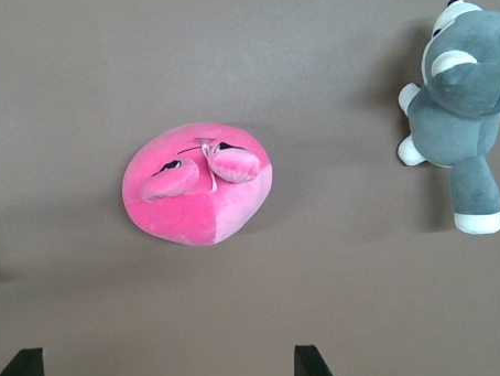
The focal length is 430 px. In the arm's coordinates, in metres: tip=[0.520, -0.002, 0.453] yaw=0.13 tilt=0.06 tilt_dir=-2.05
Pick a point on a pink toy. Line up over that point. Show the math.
Pink toy: at (196, 183)
Where the gripper would land: (194, 207)
Error right in the image ≈ 0.004 m
Error up in the image ≈ 0.029 m
Image right, in the arm's axes = (cos(yaw), sin(yaw)) = (cos(0.13), sin(0.13)) = (0.992, 0.130)
Image up, in the arm's axes = (-sin(yaw), cos(yaw)) = (-0.130, 0.992)
Move = error right × image right + error up × image up = 0.004 × (0.992, 0.130) + 0.029 × (-0.130, 0.992) = (0.000, 0.029) m
New position = tip + move = (0.520, -0.002) + (0.000, 0.029) = (0.520, 0.027) m
Length of the move = √(0.000² + 0.029²) = 0.029 m
Lined up to begin with (within 0.02 m)? 0.029 ≥ 0.02, so no
